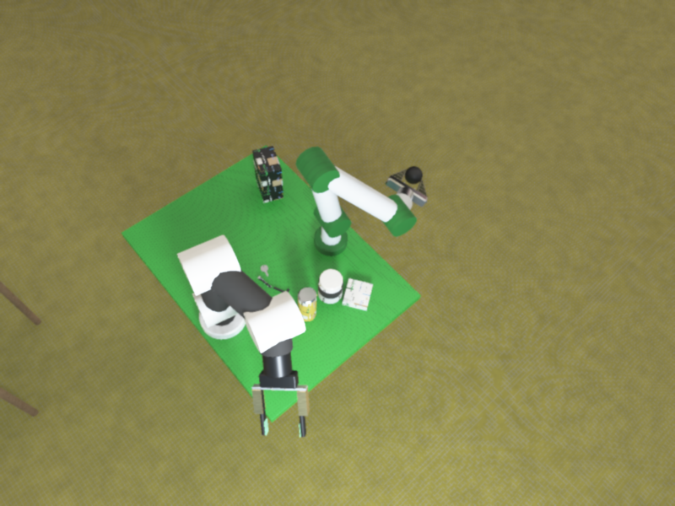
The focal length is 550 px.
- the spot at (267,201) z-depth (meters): 1.87
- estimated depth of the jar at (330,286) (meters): 1.61
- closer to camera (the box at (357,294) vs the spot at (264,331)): spot at (264,331)
